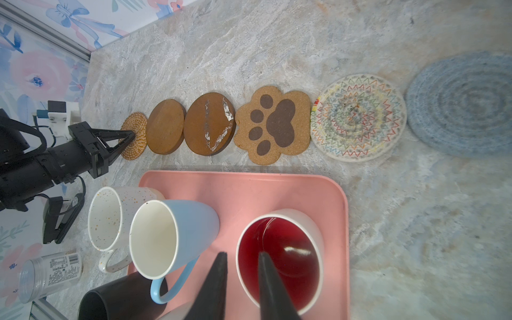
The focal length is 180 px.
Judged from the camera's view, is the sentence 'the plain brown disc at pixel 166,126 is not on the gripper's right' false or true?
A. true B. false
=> A. true
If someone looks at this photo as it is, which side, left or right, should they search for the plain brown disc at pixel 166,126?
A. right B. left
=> B. left
